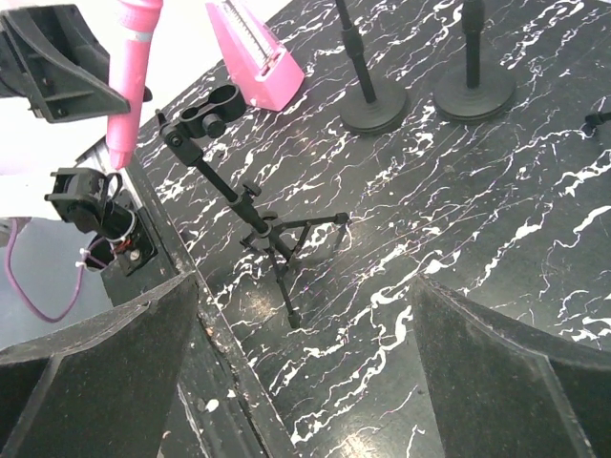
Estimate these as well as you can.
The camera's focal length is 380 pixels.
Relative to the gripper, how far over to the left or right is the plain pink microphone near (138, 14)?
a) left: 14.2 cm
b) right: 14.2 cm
a) left: 14.2 cm
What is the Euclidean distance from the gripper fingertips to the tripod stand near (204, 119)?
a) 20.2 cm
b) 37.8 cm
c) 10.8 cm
a) 20.2 cm
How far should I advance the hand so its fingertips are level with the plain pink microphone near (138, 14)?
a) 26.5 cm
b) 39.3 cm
a) 26.5 cm
